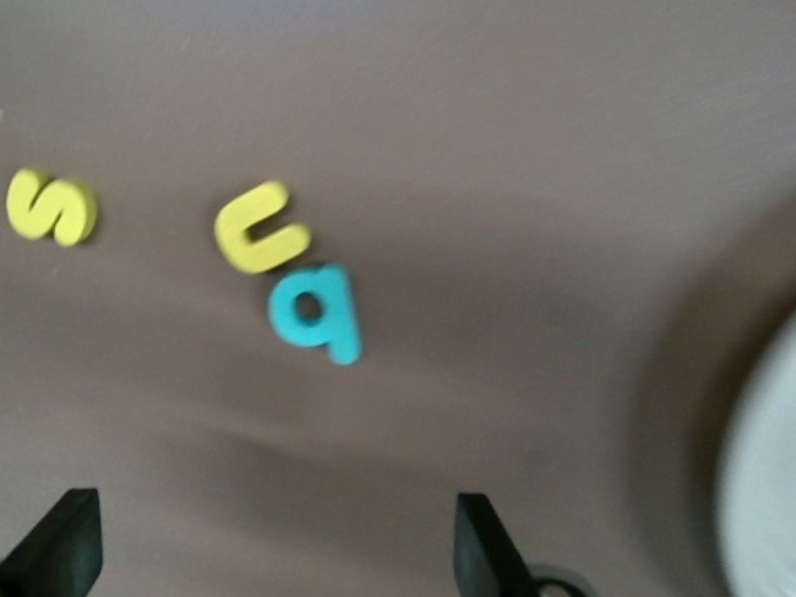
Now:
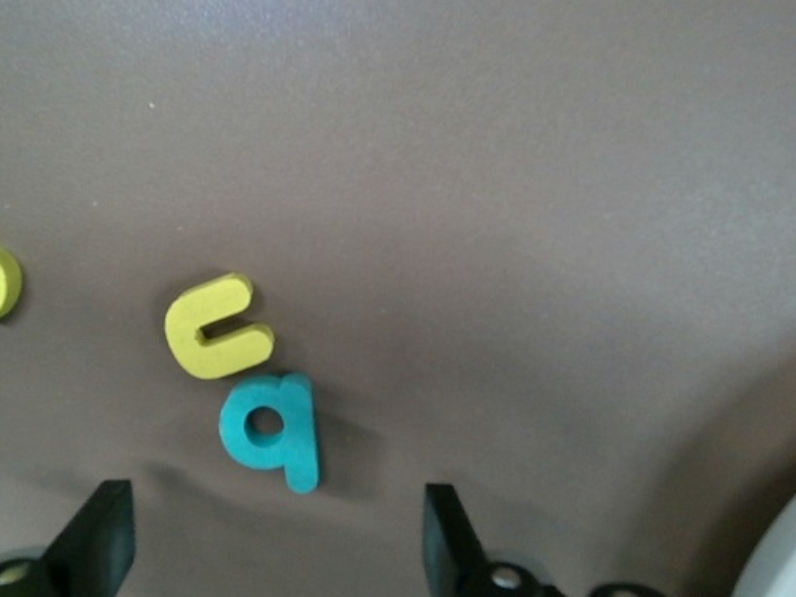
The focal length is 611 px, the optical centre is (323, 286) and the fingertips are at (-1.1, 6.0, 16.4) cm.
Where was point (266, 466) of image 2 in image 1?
[312, 343]
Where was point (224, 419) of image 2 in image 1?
[272, 307]
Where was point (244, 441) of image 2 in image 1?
[292, 324]
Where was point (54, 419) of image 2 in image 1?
[135, 321]
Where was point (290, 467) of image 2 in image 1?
[333, 343]
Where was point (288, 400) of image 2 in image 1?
[328, 286]
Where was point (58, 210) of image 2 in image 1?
[119, 143]
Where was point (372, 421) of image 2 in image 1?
[402, 298]
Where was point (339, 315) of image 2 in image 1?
[363, 208]
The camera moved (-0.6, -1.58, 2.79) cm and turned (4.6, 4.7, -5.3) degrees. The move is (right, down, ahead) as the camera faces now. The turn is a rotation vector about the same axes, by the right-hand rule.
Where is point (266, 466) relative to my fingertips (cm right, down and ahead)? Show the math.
In image 1: (312, 343)
Lens distortion: small
Without the rotation = (312, 343) rotated by (-4.6, -4.7, 5.3) degrees = (254, 390)
Shift in y = 390 - 466 = -76 px
Pixels from centre = 390 - 286 = 104 px
Depth = (focal length × move down - pixels from centre × move ahead) / shift = (611 × (-1.58) - 104 × 2.79) / (-76) = (-965.38 - 290.16) / (-76) = -1255.54 / (-76) = 16.5 cm
Right of the camera = (x - centre x) × depth / focal length = (266 - 323) × 16.5 / 611 = -1.5 cm
Down from the camera = (y - centre y) × depth / focal length = (466 - 286) × 16.5 / 611 = 4.9 cm
From the fingertips = (right, down, depth) - fingertips = (-1.5, 4.9, 16.5) - (-1.1, 6.0, 16.4) = (-0.4, -1.1, 0.1) cm
Between the fingers? maybe
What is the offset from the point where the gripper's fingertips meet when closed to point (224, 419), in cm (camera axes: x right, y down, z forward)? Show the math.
In image 1: (272, 307)
Lens distortion: small
Without the rotation = (272, 307) rotated by (-4.6, -4.7, 5.3) degrees = (217, 350)
Shift in y = 350 - 419 = -69 px
Pixels from centre = 350 - 286 = 64 px
Depth = (focal length × move down - pixels from centre × move ahead) / shift = (611 × (-1.58) - 64 × 2.79) / (-69) = (-965.38 - 178.56) / (-69) = -1143.94 / (-69) = 16.6 cm
Right of the camera = (x - centre x) × depth / focal length = (224 - 323) × 16.6 / 611 = -2.7 cm
Down from the camera = (y - centre y) × depth / focal length = (419 - 286) × 16.6 / 611 = 3.6 cm
From the fingertips = (right, down, depth) - fingertips = (-2.7, 3.6, 16.6) - (-1.1, 6.0, 16.4) = (-1.6, -2.4, 0.2) cm
Between the fingers? no
